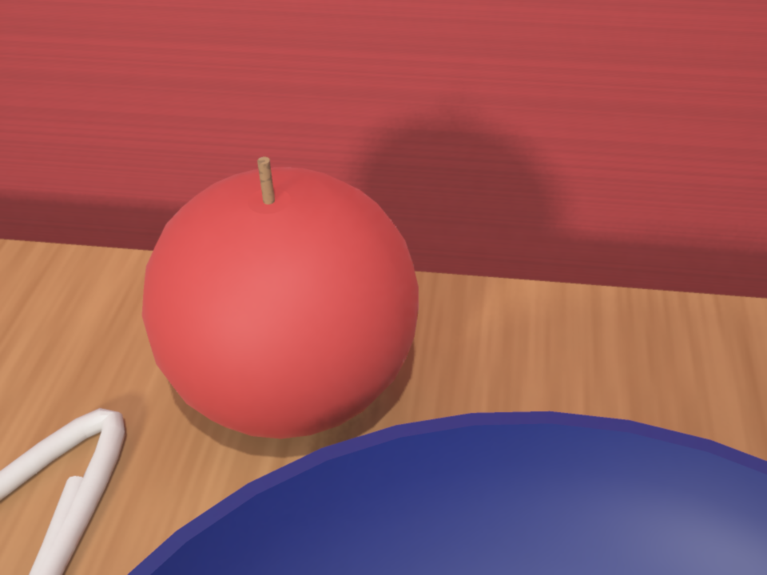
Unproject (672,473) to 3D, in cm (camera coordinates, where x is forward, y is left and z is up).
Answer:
(16.6, -5.3, -3.4)

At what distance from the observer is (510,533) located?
17.2 centimetres

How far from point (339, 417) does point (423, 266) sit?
0.469 feet

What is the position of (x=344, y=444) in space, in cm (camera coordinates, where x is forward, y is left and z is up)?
(16.5, 0.7, -2.9)

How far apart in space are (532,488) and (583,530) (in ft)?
0.04

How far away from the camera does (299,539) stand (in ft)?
0.54

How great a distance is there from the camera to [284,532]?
16.2 cm

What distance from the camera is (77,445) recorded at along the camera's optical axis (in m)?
0.22

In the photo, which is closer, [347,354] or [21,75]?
[347,354]

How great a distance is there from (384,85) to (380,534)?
15.8 centimetres

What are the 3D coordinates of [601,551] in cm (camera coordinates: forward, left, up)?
(17.1, -4.1, -5.0)

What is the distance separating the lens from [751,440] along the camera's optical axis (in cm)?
21.2

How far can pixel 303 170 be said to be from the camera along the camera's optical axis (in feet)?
0.67

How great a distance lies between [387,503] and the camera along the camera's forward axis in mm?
169

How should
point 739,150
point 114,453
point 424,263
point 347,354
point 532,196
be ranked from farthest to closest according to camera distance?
1. point 424,263
2. point 532,196
3. point 739,150
4. point 114,453
5. point 347,354

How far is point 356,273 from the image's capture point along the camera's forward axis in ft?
0.60

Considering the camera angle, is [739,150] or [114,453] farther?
[739,150]

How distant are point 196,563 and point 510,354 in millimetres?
108

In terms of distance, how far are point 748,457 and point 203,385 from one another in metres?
0.11

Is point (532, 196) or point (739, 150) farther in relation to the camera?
point (532, 196)

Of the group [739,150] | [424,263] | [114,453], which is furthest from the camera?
[424,263]

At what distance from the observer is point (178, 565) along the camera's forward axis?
15.0cm

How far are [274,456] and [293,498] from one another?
51 millimetres
